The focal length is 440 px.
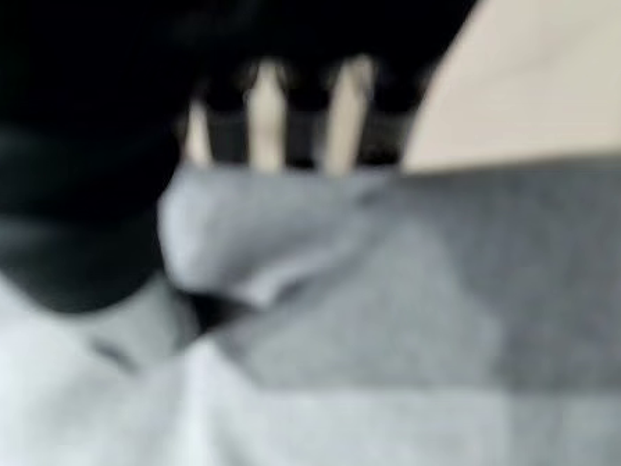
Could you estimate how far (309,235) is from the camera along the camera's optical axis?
0.358 ft

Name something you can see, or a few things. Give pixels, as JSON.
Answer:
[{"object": "fabric", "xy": [256, 246]}]

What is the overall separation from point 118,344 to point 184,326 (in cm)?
1.5

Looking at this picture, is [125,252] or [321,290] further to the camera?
[321,290]

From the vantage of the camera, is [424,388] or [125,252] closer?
[125,252]

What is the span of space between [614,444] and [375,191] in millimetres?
71

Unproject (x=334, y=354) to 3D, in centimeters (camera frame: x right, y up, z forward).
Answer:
(0.5, -2.7, 9.8)

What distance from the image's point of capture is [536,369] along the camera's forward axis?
9.2cm

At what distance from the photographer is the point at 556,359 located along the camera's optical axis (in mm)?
92

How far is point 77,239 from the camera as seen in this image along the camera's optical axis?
61mm

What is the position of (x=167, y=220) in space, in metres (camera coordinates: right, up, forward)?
(-0.039, 0.003, 0.116)

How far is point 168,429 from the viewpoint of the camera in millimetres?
96

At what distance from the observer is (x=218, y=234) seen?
4.40 inches

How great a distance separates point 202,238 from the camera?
11.2 centimetres

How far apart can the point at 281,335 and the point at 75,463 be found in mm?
56

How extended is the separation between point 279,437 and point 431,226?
0.059 m

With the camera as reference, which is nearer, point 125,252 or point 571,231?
point 125,252

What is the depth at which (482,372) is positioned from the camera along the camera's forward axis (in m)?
0.092
